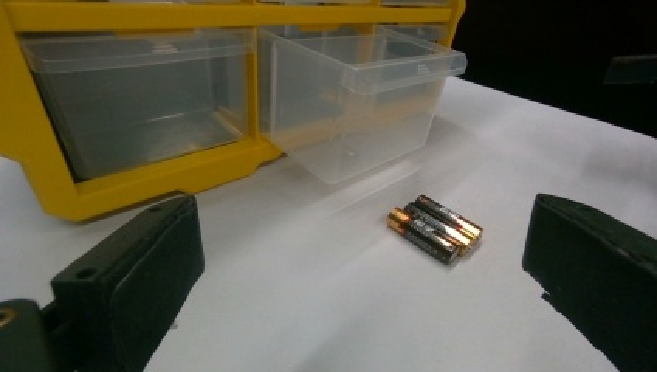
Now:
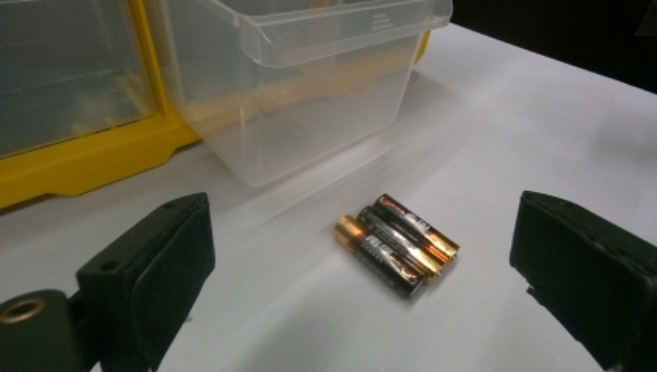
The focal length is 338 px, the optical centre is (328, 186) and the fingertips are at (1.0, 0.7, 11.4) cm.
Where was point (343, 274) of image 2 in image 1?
[395, 249]
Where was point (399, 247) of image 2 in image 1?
[438, 227]
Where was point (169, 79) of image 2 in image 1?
[267, 110]
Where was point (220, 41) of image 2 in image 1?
[322, 80]
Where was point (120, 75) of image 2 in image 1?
[215, 111]
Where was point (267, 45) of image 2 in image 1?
[360, 81]
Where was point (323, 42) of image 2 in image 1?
[390, 80]
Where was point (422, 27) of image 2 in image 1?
[447, 74]
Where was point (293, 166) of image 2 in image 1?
[357, 171]
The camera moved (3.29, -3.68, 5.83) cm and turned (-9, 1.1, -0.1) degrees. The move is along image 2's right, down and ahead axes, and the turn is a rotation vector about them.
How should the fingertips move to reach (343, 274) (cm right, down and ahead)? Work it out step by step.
In image 1: (395, 249)
Lens distortion: small
With the camera's turn undone = (395, 249) rotated by (9, -1.1, 0.1) degrees = (387, 195)
Shift in y = 195 - 274 = -79 px
Pixels from centre = 195 - 186 = 9 px
Depth = (focal length · move down - pixels from centre · move ahead) / shift = (338 · (-3.68) - 9 · 5.83) / (-79) = (-1243.84 - 52.47) / (-79) = -1296.31 / (-79) = 16.4 cm
Right of the camera = (x - centre x) · depth / focal length = (343 - 328) · 16.4 / 338 = 0.7 cm
Down from the camera = (y - centre y) · depth / focal length = (274 - 186) · 16.4 / 338 = 4.3 cm
Offset = (right, down, depth) - fingertips = (0.7, 4.3, 16.4) - (1.0, 0.7, 11.4) = (-0.3, 3.6, 5.0) cm
Would the fingertips close on that exact spot? no
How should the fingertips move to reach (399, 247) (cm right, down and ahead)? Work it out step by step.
In image 1: (438, 227)
Lens distortion: small
With the camera's turn undone = (438, 227) rotated by (9, -1.1, 0.1) degrees = (430, 174)
Shift in y = 174 - 247 = -73 px
Pixels from centre = 174 - 186 = -12 px
Depth = (focal length · move down - pixels from centre · move ahead) / shift = (338 · (-3.68) - (-12) · 5.83) / (-73) = (-1243.84 - (-69.96)) / (-73) = -1173.88 / (-73) = 16.1 cm
Right of the camera = (x - centre x) · depth / focal length = (399 - 328) · 16.1 / 338 = 3.4 cm
Down from the camera = (y - centre y) · depth / focal length = (247 - 186) · 16.1 / 338 = 2.9 cm
Offset = (right, down, depth) - fingertips = (3.4, 2.9, 16.1) - (1.0, 0.7, 11.4) = (2.4, 2.2, 4.7) cm
Would the fingertips close on that exact spot? no
